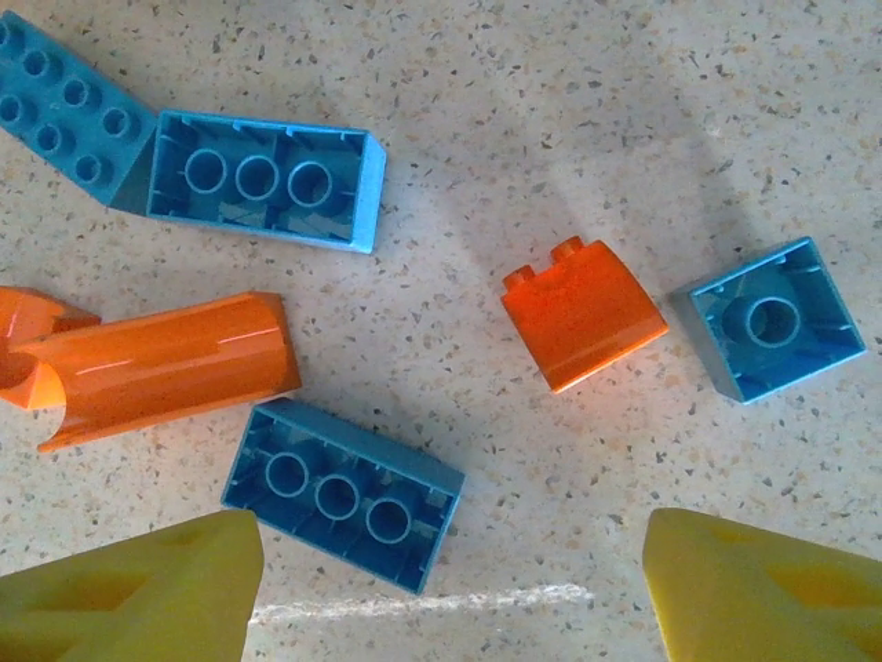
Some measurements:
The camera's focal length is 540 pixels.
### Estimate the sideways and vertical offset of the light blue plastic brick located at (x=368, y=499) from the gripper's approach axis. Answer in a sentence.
The in-plane displacement from the gripper axis to the light blue plastic brick located at (x=368, y=499) amounts to 2.4 cm left and 4.1 cm down.

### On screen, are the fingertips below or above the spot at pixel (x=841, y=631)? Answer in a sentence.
The fingertips appear above the spot at pixel (x=841, y=631) in the picture.

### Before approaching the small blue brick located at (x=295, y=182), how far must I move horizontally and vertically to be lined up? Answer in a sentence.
Depth aside, aligning with the small blue brick located at (x=295, y=182) needs a move of 4.3 cm left and 4.4 cm up.

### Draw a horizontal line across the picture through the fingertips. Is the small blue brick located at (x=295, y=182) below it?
No.

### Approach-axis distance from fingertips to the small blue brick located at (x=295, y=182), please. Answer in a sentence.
Measured along the approach axis, the fingertips are short of the small blue brick located at (x=295, y=182) by 8.7 cm.

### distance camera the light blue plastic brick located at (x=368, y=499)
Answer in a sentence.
Relative to the camera, the light blue plastic brick located at (x=368, y=499) sits at a depth of 15.9 cm.

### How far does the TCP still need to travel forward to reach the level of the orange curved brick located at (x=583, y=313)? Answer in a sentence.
Ignoring sideways offset, the orange curved brick located at (x=583, y=313) is ahead of the fingertips along the tool axis by 5.7 cm.

